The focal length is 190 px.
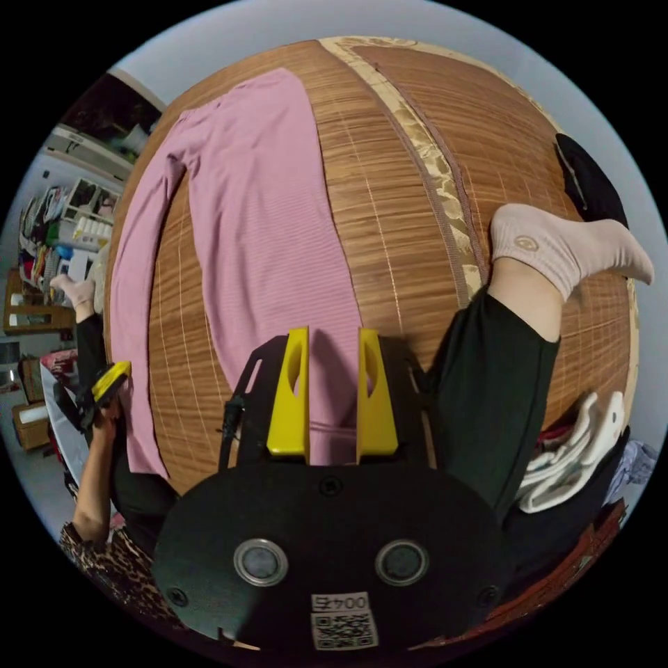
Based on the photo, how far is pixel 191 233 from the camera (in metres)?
0.26

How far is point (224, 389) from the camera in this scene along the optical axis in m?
0.26

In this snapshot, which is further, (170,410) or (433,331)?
(170,410)

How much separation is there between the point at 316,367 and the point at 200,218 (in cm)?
31.2

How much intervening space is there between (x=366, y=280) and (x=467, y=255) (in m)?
0.14

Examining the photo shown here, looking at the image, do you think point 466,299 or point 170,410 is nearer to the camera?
point 466,299

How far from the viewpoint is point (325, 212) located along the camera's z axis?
21.9cm

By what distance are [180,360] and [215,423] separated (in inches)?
4.81

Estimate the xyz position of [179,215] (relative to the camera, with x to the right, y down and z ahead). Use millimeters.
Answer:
(-294, -238, 259)

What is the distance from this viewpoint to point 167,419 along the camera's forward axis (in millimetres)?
290

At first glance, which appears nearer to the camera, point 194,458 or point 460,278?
point 460,278

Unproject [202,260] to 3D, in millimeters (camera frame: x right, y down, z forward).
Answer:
(-203, -121, 249)

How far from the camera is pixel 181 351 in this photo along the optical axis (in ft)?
0.88

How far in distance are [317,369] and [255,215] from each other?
0.759 ft

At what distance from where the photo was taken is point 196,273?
0.26m

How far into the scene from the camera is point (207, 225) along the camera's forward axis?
0.24 m

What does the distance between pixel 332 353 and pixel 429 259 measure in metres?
0.16

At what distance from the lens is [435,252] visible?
20.3 centimetres

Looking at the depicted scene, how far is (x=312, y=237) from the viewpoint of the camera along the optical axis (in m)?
0.22

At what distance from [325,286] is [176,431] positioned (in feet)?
1.30

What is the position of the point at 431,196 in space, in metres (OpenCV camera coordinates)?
(0.132, -0.188, 0.198)
